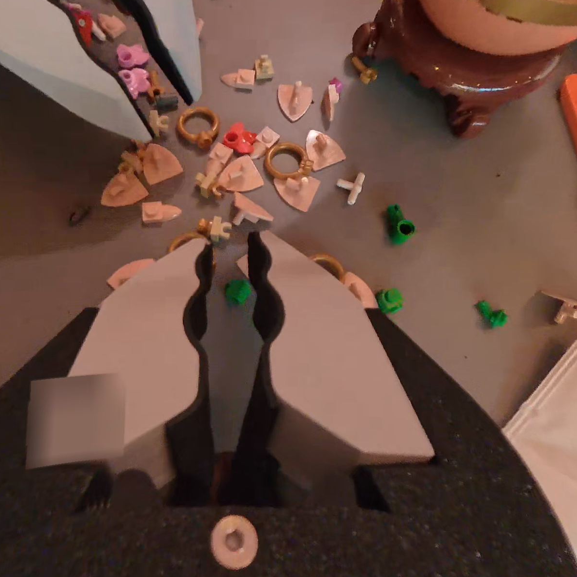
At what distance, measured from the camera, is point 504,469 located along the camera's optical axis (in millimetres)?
68

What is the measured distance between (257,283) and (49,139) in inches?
4.62

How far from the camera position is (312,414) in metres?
0.071

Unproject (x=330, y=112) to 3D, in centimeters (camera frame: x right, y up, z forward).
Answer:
(1.7, 7.9, 17.4)

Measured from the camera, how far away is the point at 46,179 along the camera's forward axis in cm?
15.2

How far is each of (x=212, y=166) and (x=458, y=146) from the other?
0.112 meters

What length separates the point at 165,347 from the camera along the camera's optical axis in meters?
0.080

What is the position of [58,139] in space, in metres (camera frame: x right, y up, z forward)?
(-0.102, 0.066, 0.156)

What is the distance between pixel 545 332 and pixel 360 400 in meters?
0.128

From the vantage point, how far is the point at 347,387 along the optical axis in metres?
0.078

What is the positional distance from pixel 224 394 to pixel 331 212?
0.284ft

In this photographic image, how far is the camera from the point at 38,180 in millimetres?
151

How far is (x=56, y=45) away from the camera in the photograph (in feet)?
0.345

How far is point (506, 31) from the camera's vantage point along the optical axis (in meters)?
0.140

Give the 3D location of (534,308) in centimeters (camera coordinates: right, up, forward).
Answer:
(9.6, -0.7, 17.2)

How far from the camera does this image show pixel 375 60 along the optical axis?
190 mm
